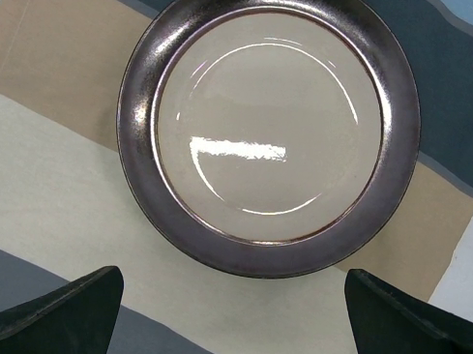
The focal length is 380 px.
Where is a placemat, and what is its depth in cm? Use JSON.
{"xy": [49, 188], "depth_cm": 29.4}
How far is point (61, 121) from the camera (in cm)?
28.9
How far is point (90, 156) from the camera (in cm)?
29.2
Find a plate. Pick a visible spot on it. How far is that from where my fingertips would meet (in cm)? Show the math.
Where the fingertips would meet: at (233, 276), depth ≈ 14.9 cm
Plate: at (266, 130), depth ≈ 29.1 cm
Forward = object depth - fingertip depth = 29.1 - 14.9 = 14.2 cm
Right of the fingertips ≈ 2.0 cm
Down from the fingertips ≈ -9.6 cm
Total distance = √(forward² + right² + down²) = √(14.2² + 2.0² + (-9.6)²) = 17.3 cm
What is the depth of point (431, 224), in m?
0.308
